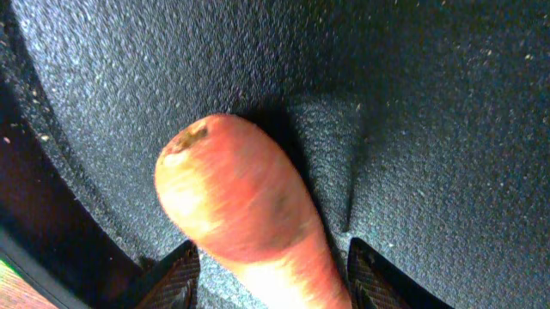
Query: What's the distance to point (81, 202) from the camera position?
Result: ~9.7 centimeters
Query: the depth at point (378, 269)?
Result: ~7.1 centimeters
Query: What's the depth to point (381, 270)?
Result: ~7.0 centimeters
